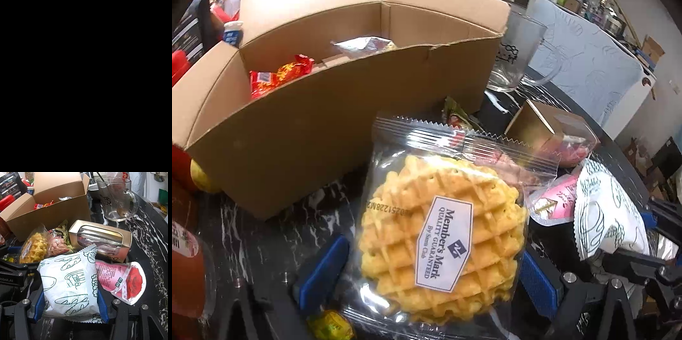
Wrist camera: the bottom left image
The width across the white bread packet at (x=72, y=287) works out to six centimetres.
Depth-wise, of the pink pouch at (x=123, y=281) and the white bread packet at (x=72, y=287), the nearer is the white bread packet.
